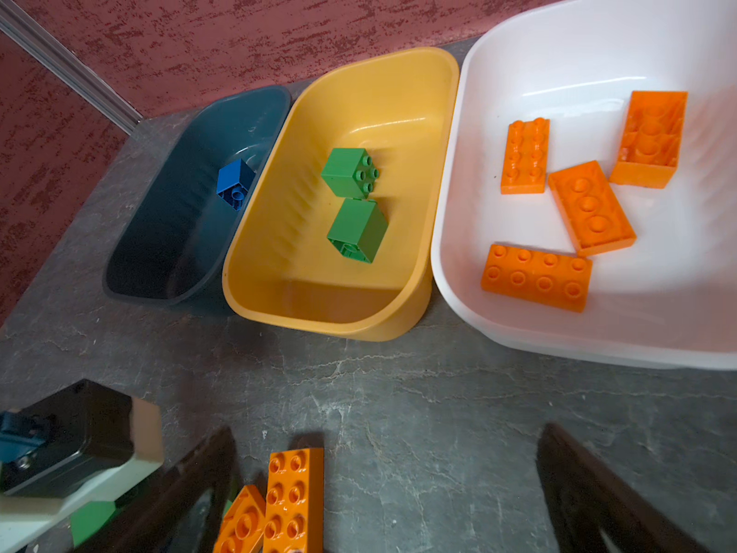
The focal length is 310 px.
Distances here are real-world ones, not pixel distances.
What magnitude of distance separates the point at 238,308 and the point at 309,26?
39.2cm

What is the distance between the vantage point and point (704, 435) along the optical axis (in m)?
0.152

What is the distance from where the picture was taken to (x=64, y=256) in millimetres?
515

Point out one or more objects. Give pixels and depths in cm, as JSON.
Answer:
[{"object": "long orange plate", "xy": [294, 498], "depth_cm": 20.2}]

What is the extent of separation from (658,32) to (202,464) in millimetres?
350

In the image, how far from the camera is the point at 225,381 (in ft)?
0.939

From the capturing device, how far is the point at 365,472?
210mm

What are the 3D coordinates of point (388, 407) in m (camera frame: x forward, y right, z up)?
(0.221, 0.014, -0.086)

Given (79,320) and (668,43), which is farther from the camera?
(79,320)

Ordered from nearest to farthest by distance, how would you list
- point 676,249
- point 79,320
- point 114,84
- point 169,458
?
point 676,249 < point 169,458 < point 79,320 < point 114,84

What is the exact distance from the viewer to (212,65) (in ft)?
1.695

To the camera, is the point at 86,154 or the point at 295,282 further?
the point at 86,154

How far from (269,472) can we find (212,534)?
0.473ft

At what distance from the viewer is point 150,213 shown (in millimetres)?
352

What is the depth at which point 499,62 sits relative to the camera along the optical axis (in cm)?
25.2

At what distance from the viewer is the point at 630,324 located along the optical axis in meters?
0.178

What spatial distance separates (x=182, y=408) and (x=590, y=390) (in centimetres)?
32.4

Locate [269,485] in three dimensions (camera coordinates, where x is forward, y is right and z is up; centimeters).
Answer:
(21.3, -6.5, -12.9)
